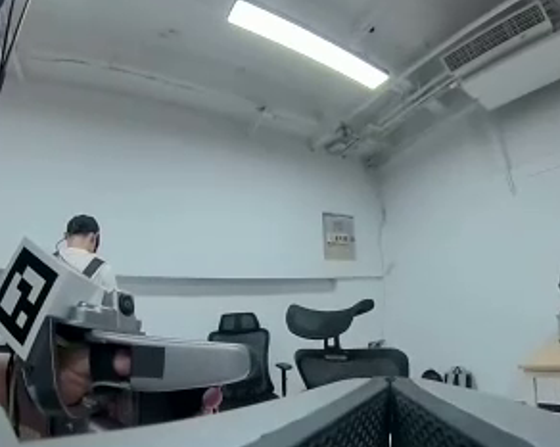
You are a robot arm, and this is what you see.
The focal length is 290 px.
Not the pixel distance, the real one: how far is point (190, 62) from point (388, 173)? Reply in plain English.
Measured point to point, point (190, 62) and point (388, 173) are 2.64 m apart.
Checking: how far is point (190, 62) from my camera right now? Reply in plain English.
From the viewpoint of this photo, point (190, 62) is 2.68 m away.
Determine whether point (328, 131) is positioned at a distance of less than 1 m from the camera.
No.
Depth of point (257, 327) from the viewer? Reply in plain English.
The camera depth at point (257, 327) is 2.65 m.
